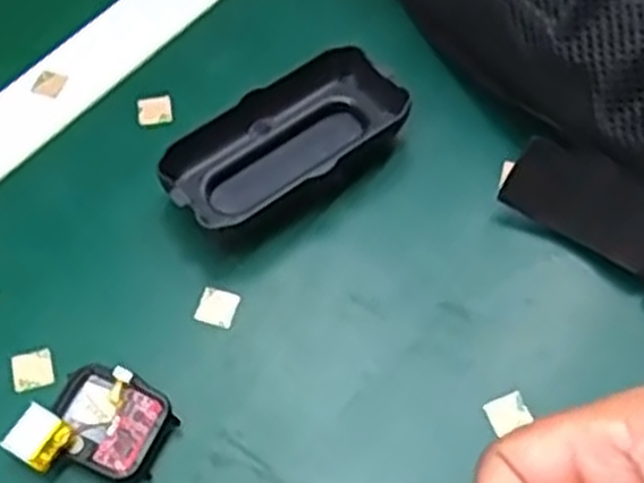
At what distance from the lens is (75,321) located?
1.220ft

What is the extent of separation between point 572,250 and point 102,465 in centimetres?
21.1

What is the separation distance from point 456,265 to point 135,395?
14.4cm

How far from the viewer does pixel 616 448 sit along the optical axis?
0.744 feet

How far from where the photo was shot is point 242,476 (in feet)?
1.119

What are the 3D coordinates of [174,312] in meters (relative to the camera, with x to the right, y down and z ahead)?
(-0.061, 0.029, 0.374)

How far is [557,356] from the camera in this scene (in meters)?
0.369

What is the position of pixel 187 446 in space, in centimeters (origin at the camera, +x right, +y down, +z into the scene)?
(-5.1, 7.8, 34.4)

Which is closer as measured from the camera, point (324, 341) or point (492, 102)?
point (324, 341)

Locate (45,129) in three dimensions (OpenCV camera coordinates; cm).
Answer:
(-12.9, -5.2, 42.2)

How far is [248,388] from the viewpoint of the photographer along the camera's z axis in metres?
0.358

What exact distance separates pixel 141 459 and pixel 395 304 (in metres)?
0.120

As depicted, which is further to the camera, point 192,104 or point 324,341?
point 192,104

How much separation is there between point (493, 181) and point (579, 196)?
0.045 m

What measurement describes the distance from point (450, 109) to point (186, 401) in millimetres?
186

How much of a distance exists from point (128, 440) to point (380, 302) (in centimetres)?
11.6

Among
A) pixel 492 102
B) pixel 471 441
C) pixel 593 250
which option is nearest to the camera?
pixel 471 441

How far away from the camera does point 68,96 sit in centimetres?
43.2

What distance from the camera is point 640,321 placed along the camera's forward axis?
38.0cm

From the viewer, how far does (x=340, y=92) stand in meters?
0.422

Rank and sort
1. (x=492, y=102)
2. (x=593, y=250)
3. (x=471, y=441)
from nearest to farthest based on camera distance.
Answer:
(x=471, y=441)
(x=593, y=250)
(x=492, y=102)

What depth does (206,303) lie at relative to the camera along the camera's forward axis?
1.237ft
